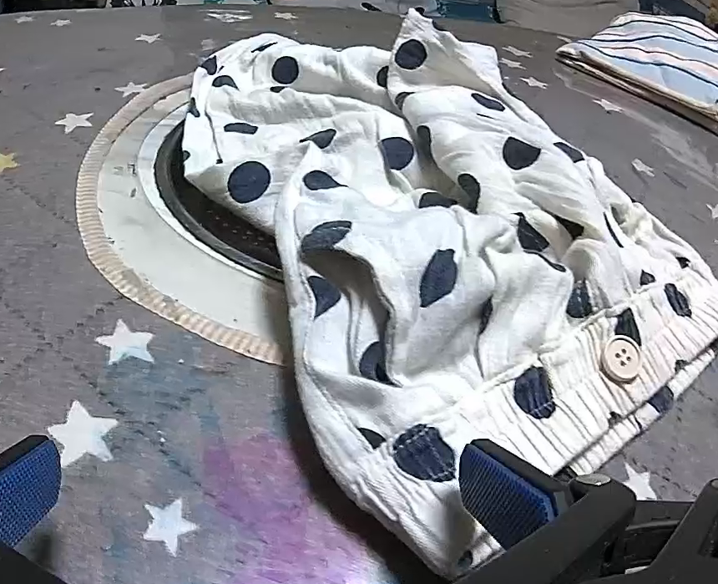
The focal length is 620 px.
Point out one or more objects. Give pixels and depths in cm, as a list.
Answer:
- white button (623, 358): 21.6 cm
- round inset plate (165, 223): 27.7 cm

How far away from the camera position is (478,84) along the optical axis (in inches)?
14.16

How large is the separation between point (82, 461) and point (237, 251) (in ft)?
0.396

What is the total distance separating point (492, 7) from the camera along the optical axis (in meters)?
2.020

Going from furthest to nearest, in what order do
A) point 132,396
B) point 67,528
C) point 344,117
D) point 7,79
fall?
point 7,79 > point 344,117 > point 132,396 > point 67,528

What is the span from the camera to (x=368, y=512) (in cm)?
16.7

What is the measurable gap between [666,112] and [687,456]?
423mm

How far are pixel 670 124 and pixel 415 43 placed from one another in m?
0.286

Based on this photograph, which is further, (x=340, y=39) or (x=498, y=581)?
(x=340, y=39)

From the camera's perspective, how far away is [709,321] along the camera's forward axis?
25.0cm

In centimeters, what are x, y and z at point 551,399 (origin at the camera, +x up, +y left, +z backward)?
(-3.6, -6.6, -20.1)

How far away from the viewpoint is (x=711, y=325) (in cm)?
24.9

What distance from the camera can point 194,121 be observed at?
349 mm

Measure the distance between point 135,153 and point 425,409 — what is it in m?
0.232

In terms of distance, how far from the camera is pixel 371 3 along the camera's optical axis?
1.815 meters

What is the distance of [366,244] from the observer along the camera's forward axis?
0.649ft

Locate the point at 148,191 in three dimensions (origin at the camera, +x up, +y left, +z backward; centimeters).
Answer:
(5.1, 10.5, -29.5)

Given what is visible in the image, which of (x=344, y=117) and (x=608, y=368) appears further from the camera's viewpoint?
(x=344, y=117)
